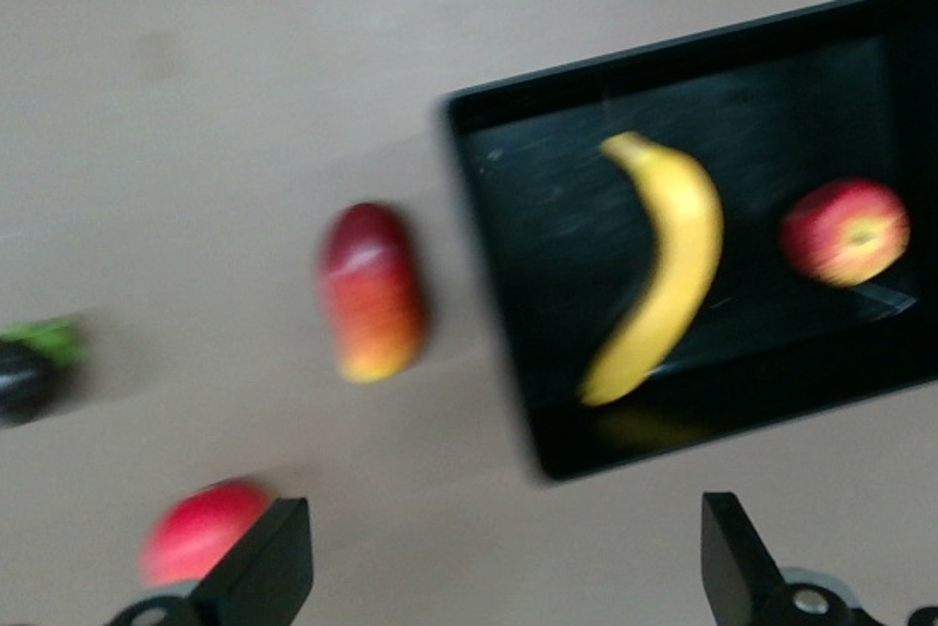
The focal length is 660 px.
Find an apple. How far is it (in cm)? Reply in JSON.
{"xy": [846, 228], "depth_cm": 42.9}
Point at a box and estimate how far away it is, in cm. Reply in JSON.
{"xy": [532, 235], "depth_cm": 47.7}
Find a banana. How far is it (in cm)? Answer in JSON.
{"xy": [658, 271], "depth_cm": 45.9}
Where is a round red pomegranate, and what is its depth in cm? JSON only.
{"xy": [202, 531], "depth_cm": 44.3}
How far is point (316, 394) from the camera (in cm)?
48.7
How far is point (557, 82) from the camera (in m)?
0.40
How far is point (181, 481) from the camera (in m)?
0.49
